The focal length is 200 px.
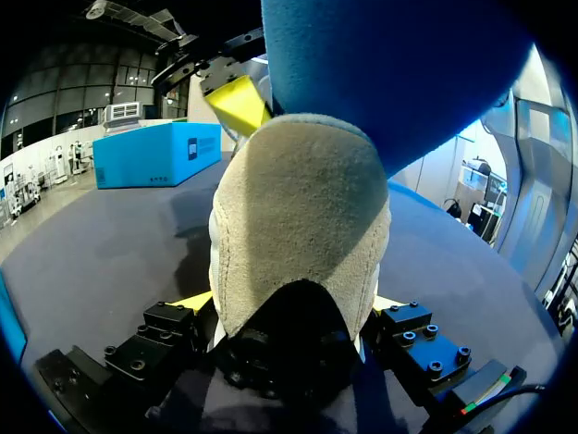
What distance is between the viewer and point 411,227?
0.910 feet

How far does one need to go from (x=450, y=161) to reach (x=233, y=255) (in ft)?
10.172

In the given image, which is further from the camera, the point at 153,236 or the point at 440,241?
the point at 440,241

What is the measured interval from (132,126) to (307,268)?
3496mm

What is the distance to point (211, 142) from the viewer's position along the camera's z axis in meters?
0.566

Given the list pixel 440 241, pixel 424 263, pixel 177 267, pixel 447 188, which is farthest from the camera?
pixel 447 188

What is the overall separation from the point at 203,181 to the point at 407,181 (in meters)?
2.445

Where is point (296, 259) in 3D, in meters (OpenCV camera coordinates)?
(0.002, 0.012, 0.056)

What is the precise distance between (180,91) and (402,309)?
666.1 centimetres

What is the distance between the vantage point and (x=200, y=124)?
1.490 feet

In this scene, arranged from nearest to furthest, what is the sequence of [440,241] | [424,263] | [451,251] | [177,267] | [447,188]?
1. [177,267]
2. [424,263]
3. [451,251]
4. [440,241]
5. [447,188]

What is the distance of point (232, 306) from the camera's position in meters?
0.060

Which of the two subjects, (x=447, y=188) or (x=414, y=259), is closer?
(x=414, y=259)

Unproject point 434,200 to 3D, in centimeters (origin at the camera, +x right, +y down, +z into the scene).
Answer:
(206.8, -24.7, 222.3)

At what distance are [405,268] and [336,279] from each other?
16.9 cm

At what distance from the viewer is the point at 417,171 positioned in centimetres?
207.1

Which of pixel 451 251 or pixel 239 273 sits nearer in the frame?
pixel 239 273

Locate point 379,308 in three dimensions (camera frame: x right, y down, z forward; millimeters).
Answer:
(41, 41, 75)

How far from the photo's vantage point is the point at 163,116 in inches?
176.64

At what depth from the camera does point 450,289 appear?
143 mm

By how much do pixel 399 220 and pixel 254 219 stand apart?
313 millimetres

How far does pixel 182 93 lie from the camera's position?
4376mm

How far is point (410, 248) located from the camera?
21.7 centimetres
